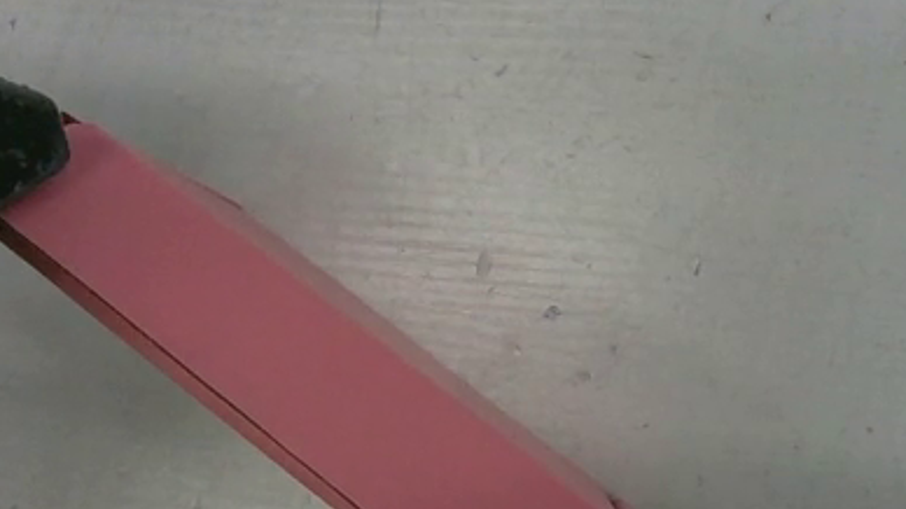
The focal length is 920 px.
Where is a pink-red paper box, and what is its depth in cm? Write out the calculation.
Pixel: (248, 325)
Opposite edges: (274, 459), (381, 320)
Size in the image = sqrt((381 - 274)**2 + (459 - 320)**2) = 175 px
Actual size ~ 2.8 cm
Depth = focal length * actual size / size in the image = 920 * 2.8 / 175 = 14.7 cm
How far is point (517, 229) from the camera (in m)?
0.232
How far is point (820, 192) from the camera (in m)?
0.231
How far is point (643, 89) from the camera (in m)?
0.235
